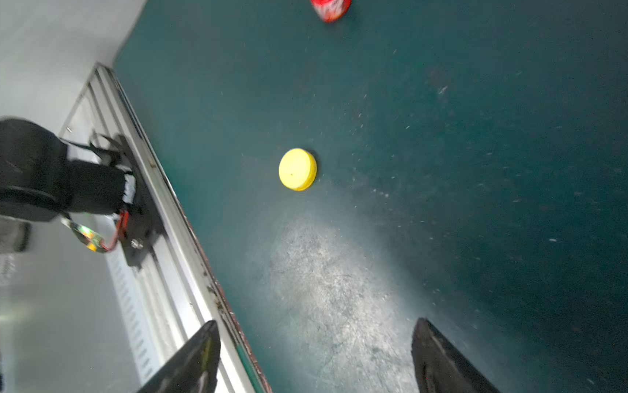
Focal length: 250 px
Of the surface at <491, 319> and the surface at <472, 375>, which has the smaller depth? From the camera's viewpoint, the closer of the surface at <491, 319> and the surface at <472, 375> is the surface at <472, 375>.
Of the surface at <166, 74> and the surface at <403, 62>, which has the smaller depth? From the camera's viewpoint, the closer of the surface at <166, 74> and the surface at <403, 62> is the surface at <403, 62>.
Of the surface at <143, 323> and the surface at <349, 232>, which has the smaller depth? From the camera's viewpoint, the closer of the surface at <143, 323> and the surface at <349, 232> is the surface at <349, 232>.
What's the length of the vector from the surface at <349, 232> to the surface at <529, 184>, in metres? Round it. The surface at <349, 232> and the surface at <529, 184> sit about 0.12 m from each other.
Let me check the distance from the surface at <166, 74> to the surface at <143, 323>. (in metres) Round it. The distance separating the surface at <166, 74> and the surface at <143, 323> is roughly 0.32 m.
I want to know how far the surface at <529, 184> is from the camera. (in metres) Round it. The depth of the surface at <529, 184> is 0.15 m.
Can you measure the surface at <472, 375> to the surface at <403, 62>, in metres? Round it. The direct distance between the surface at <472, 375> and the surface at <403, 62> works out to 0.20 m.
